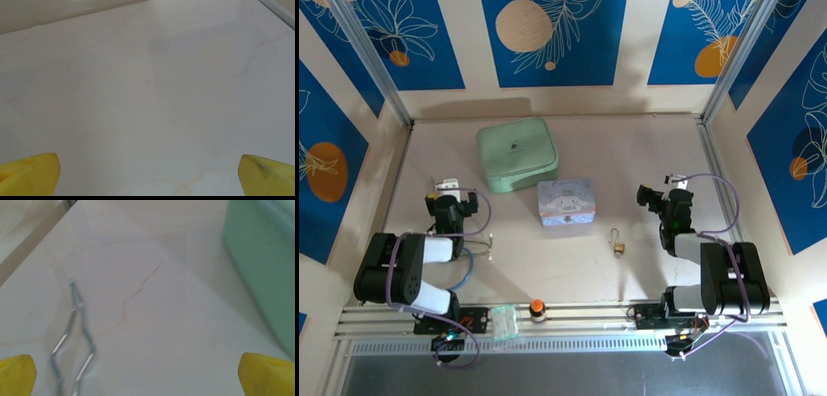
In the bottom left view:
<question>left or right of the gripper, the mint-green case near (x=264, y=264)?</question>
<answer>right</answer>
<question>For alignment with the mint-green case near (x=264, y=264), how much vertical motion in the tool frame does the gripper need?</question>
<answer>up 1.7 centimeters</answer>
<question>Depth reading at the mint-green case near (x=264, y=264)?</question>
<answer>approximately 16.6 centimeters</answer>
